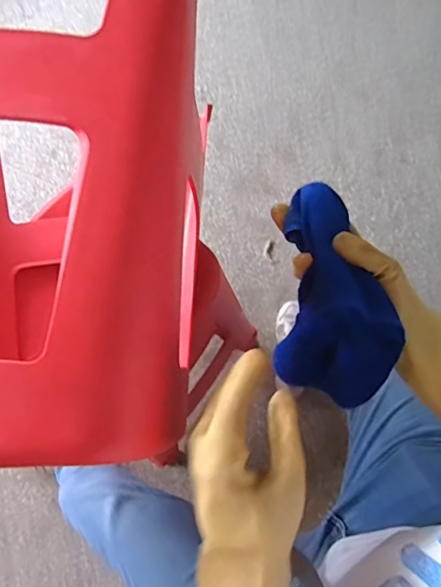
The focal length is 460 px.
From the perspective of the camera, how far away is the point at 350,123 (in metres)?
1.402

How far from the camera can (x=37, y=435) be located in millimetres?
288

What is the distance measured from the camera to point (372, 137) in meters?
1.383

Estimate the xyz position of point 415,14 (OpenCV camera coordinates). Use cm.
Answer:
(63.4, -91.0, 149.5)

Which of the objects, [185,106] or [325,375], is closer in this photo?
[185,106]

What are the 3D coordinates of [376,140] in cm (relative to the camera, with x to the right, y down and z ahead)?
(46.9, -46.1, 138.1)

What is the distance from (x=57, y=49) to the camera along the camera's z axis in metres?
0.325

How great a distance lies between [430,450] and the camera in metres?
0.556

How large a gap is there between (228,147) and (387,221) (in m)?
0.512

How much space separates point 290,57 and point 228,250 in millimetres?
690

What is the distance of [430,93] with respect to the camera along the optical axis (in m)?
1.419

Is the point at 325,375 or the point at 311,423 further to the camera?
the point at 311,423

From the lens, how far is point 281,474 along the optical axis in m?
0.302

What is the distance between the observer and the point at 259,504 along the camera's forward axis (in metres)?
0.294

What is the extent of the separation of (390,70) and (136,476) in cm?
142.5

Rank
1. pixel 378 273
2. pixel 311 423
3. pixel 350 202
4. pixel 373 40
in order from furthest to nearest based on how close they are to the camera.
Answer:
pixel 373 40
pixel 350 202
pixel 311 423
pixel 378 273

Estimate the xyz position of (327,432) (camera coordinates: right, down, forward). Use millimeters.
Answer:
(259, 338, 1113)

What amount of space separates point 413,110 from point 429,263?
50.3 centimetres

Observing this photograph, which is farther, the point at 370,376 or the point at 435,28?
the point at 435,28

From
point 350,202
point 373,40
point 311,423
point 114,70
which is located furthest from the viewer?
point 373,40

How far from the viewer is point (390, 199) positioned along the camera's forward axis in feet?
4.364

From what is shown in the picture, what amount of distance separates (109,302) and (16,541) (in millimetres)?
1010

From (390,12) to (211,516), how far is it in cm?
169.3
